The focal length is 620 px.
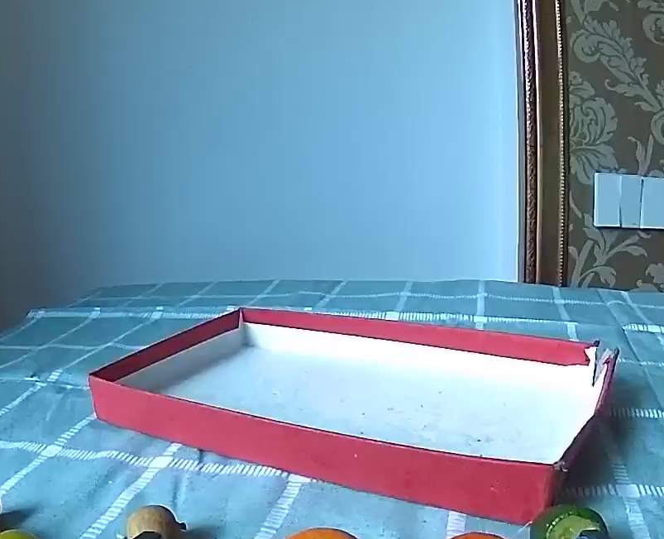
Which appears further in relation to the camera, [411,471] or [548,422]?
[548,422]

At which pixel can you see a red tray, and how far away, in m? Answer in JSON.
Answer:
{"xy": [329, 455], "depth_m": 0.308}

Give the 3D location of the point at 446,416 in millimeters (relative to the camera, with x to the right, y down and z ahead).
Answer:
(75, 95, 392)

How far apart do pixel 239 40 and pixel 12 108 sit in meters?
0.420

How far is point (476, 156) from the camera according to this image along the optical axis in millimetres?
1015

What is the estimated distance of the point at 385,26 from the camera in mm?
974

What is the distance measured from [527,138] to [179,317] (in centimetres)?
59.1

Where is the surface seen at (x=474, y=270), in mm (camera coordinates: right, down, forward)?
(243, -1, 1046)

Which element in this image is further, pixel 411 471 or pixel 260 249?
pixel 260 249

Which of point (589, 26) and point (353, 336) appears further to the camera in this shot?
point (589, 26)

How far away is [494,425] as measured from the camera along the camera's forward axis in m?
0.373

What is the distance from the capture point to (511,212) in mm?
1032

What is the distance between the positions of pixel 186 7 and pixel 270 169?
12.72 inches

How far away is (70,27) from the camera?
96.9 cm

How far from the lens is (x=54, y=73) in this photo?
3.215 ft

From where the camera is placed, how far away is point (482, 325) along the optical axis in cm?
59.2

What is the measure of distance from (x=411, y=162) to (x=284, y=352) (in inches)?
22.60

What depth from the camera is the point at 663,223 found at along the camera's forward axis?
3.137 ft
